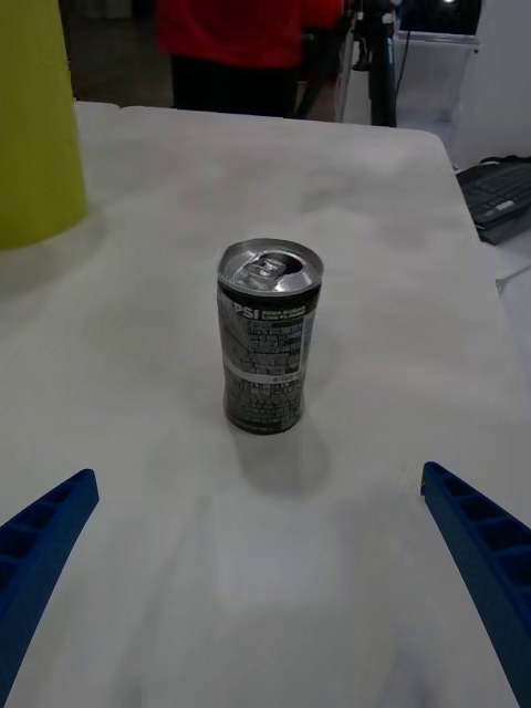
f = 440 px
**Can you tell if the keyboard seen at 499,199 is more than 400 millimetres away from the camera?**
yes

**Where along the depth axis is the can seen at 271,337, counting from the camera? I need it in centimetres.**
The can seen at 271,337 sits about 21.0 centimetres away.

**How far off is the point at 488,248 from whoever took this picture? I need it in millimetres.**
That's 849 millimetres.

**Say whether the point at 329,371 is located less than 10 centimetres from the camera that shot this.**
no

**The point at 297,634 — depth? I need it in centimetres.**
Roughly 18.5 centimetres.

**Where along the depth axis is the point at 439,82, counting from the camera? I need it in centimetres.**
Somewhere near 209.6 centimetres.

